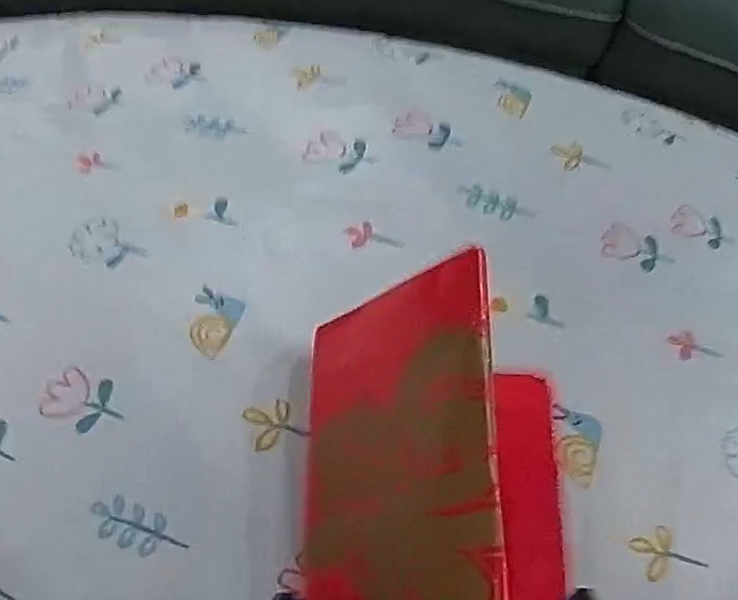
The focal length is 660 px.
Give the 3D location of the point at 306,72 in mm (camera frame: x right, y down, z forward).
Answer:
(-24, -85, 234)

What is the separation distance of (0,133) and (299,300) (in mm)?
143

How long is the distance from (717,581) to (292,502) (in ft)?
0.346

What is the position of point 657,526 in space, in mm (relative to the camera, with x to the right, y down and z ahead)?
(70, 53, 141)

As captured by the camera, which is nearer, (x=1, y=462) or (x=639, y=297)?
(x=1, y=462)

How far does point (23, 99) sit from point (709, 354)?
25.9 centimetres

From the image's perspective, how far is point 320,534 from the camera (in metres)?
0.123

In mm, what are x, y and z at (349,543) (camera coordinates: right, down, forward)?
(-4, 45, 115)

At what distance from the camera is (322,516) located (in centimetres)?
12.5

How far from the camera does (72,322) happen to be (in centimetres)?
16.7

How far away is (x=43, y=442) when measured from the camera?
14.6 cm

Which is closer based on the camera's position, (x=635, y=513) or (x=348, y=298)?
(x=635, y=513)

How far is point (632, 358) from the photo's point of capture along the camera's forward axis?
0.555ft

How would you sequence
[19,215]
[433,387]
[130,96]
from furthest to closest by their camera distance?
[130,96], [19,215], [433,387]

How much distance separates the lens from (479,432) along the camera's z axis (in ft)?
0.334

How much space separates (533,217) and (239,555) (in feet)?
0.427

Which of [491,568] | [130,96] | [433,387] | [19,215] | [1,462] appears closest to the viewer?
[491,568]

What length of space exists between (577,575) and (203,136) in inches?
6.88

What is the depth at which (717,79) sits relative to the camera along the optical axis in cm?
55.0

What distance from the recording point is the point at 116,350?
6.38 inches

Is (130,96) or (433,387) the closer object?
(433,387)

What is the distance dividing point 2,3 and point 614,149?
2.343ft

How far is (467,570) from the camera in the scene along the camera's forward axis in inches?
3.66
